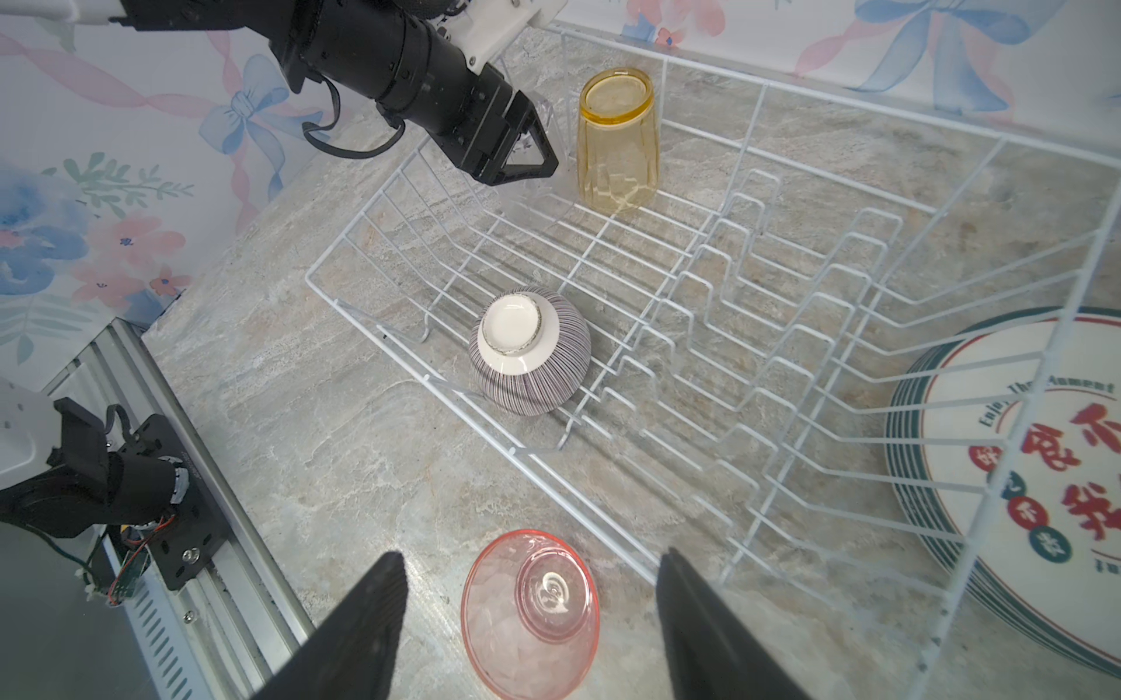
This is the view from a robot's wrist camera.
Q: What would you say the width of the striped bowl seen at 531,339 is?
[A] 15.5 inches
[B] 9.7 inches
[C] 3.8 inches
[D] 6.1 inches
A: C
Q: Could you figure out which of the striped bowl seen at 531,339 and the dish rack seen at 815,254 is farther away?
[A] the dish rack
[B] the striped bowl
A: A
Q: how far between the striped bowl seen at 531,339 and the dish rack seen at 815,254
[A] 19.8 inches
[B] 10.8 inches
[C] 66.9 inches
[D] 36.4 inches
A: B
